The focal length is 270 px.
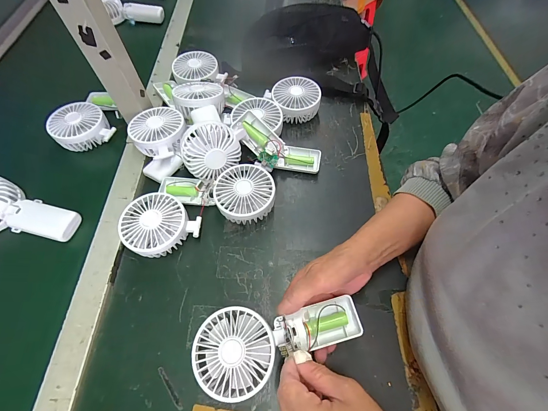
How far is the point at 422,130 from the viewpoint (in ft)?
4.631

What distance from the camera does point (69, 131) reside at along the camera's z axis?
1.451ft

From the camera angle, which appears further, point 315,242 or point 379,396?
point 315,242

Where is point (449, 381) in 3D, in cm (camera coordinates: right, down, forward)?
(15.8, 15.8, 24.2)

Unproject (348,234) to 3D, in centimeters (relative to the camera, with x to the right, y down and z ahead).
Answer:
(10.8, 4.2, 39.1)

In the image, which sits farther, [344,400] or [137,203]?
[137,203]

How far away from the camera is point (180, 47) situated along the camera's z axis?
59.0 cm

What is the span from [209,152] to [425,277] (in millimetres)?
313

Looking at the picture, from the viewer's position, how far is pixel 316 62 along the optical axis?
576 mm

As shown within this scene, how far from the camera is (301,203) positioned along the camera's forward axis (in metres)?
0.419

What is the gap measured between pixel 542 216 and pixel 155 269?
0.410 m

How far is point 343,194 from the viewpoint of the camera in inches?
16.64

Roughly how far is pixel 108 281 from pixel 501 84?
2.244m

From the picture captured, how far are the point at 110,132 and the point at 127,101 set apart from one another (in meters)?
0.068

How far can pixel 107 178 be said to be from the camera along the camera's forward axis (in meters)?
0.494

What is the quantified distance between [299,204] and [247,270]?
127 mm

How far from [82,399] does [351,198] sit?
1.377 feet

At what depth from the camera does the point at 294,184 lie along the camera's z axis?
438 millimetres

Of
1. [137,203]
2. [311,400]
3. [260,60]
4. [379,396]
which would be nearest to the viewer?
[311,400]

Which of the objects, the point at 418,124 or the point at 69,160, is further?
the point at 418,124

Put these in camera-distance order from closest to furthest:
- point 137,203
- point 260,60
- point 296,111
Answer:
1. point 137,203
2. point 296,111
3. point 260,60

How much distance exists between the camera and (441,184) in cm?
34.4

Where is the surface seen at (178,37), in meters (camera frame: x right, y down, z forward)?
(-0.221, -0.388, 0.621)
